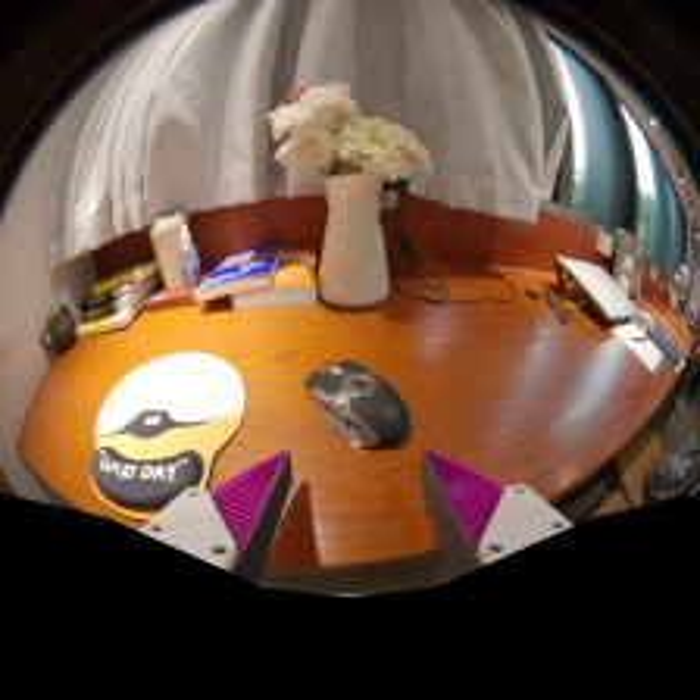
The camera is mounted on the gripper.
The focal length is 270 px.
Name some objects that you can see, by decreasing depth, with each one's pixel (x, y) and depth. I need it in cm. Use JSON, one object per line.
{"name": "black cable", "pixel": [432, 285], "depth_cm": 54.2}
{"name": "book", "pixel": [182, 295], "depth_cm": 47.0}
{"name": "book", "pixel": [295, 279], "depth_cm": 46.2}
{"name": "book", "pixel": [248, 270], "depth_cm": 45.8}
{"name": "clear plastic bottle", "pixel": [189, 251], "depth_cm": 44.0}
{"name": "white vase", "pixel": [354, 254], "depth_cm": 41.4}
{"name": "white flower", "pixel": [310, 148], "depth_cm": 29.9}
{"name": "white flower", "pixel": [392, 151], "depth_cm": 27.5}
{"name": "black computer mouse", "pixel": [351, 398], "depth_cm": 24.5}
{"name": "mouse pad", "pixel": [157, 432], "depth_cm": 23.1}

